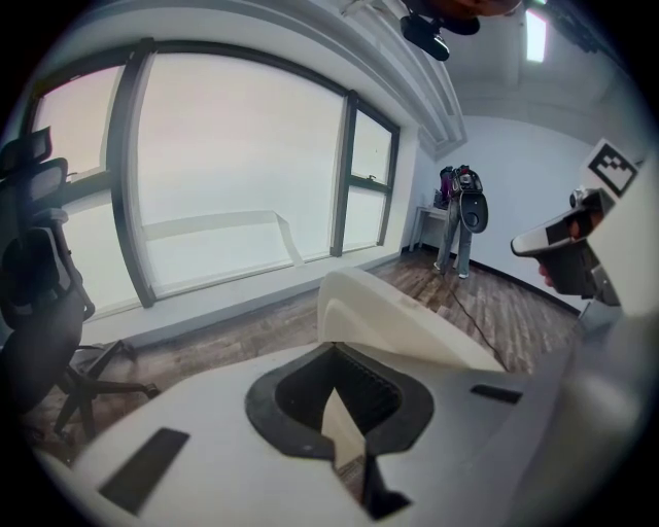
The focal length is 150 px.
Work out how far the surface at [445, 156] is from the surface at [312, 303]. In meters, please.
3.093 m
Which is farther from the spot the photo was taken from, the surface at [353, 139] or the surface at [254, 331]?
the surface at [353, 139]
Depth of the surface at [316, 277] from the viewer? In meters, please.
1.220 m
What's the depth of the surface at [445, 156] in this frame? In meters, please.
1.973 m
